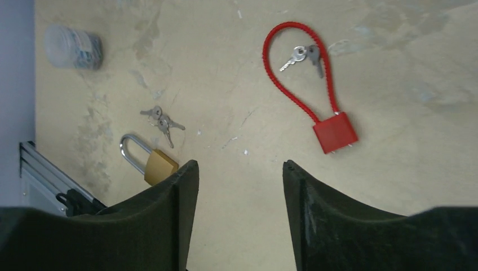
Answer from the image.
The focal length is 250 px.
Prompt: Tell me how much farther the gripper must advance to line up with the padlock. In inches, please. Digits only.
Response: 4.2

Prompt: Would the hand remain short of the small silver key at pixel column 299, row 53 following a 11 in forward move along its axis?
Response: no

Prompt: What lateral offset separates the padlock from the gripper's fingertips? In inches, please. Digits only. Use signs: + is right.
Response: -4.5

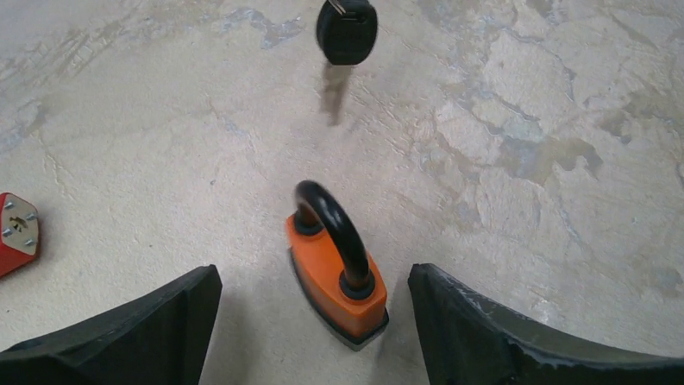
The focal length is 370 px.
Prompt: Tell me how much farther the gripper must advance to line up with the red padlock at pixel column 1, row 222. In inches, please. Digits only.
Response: 0.8

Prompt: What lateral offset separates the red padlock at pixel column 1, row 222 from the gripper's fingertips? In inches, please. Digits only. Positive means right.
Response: -5.3

